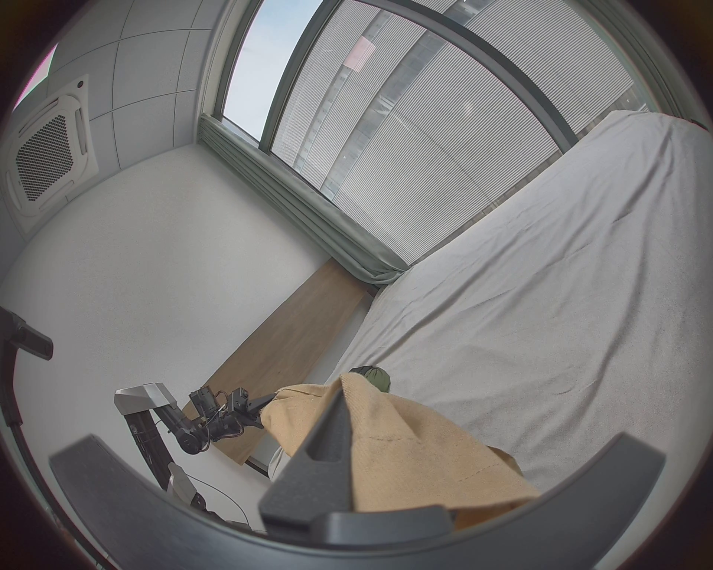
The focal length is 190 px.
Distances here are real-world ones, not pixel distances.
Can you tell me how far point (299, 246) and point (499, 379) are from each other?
1492 mm

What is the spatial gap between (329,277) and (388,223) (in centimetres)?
59.1

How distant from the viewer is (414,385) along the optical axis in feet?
1.55

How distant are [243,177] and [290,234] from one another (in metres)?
0.81

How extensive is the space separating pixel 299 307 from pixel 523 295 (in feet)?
3.71

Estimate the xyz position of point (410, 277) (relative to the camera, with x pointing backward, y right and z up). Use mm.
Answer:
(-1188, 345, 48)

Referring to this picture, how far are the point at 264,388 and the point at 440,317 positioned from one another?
0.91 meters

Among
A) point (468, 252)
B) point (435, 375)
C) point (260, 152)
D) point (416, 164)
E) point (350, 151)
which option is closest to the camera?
point (435, 375)

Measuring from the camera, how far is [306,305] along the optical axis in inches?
48.33

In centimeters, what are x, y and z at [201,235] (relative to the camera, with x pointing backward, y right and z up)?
(-109.1, -107.8, 34.3)

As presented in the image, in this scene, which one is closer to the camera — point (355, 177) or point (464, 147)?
point (464, 147)

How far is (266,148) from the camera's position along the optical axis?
4.555ft

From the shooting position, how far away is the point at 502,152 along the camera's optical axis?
0.76m

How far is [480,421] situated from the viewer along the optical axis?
26.0cm

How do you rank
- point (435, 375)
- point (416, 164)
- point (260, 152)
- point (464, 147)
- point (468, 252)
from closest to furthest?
1. point (435, 375)
2. point (468, 252)
3. point (464, 147)
4. point (416, 164)
5. point (260, 152)

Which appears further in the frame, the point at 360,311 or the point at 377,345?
the point at 360,311

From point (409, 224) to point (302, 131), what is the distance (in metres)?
1.09

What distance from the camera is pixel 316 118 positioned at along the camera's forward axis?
3.601ft

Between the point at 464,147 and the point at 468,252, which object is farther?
the point at 464,147

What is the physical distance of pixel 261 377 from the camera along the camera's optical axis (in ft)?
2.92

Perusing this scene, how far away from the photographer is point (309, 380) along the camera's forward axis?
1.00m

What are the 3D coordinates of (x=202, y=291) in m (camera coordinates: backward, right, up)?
(-0.956, -0.915, -0.039)

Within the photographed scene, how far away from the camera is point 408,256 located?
1440mm
